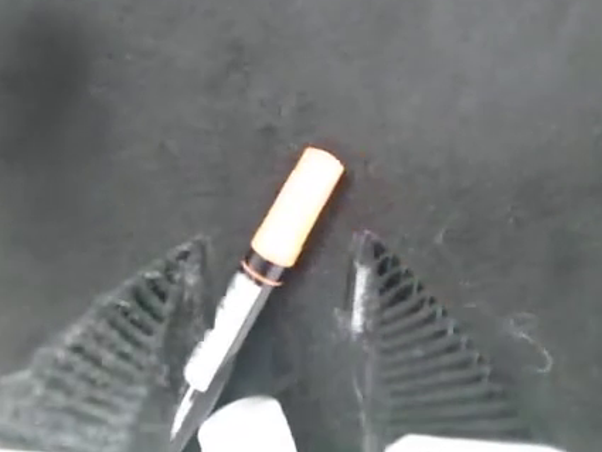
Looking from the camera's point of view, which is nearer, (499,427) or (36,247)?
(499,427)

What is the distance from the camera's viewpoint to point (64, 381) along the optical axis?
9.4cm

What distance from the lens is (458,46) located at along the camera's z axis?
0.134 m

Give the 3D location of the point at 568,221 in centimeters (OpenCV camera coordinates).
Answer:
(5.8, -0.1, 14.3)

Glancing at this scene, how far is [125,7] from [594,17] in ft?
0.321

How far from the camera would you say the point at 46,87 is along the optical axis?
0.471ft

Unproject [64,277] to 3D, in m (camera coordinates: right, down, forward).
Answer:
(-0.058, 0.013, 0.156)

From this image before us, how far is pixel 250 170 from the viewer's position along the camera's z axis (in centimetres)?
14.5

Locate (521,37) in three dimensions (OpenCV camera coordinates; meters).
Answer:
(0.045, -0.039, 0.133)

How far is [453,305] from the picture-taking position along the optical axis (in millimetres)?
150

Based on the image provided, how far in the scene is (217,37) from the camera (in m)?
0.136

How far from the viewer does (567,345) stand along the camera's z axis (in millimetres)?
151

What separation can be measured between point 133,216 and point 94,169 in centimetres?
1.4

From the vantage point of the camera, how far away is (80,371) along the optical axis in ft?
0.313

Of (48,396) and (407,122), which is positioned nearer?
(48,396)

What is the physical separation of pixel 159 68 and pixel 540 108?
0.082 m

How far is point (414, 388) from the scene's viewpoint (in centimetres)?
9.7

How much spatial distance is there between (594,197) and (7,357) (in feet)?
0.472

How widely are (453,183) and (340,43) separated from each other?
0.039 metres

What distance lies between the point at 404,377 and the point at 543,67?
0.074 metres
